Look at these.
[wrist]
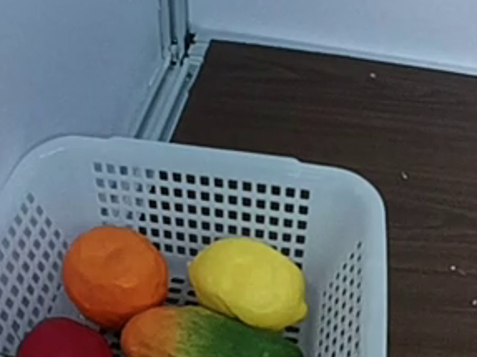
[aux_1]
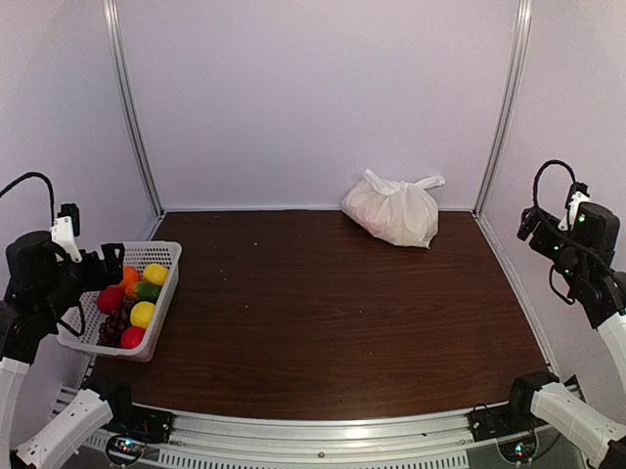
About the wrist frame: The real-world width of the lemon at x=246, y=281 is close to 0.057 m.
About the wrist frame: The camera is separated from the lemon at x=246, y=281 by 0.365 m.
